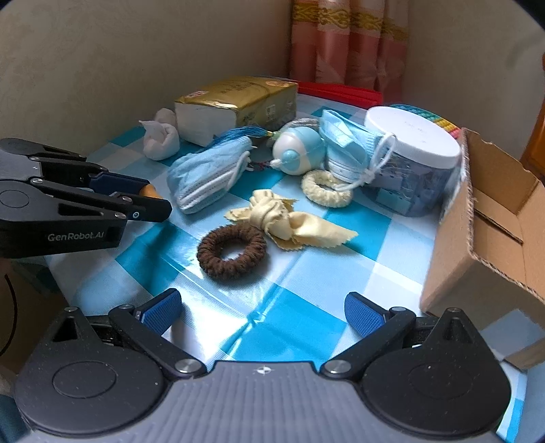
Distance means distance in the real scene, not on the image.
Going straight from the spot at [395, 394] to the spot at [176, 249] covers 17 centimeters.
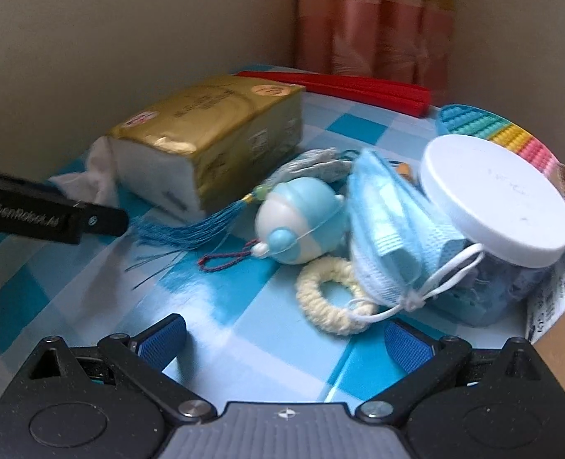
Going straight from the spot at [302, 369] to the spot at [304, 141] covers 22 centimeters.
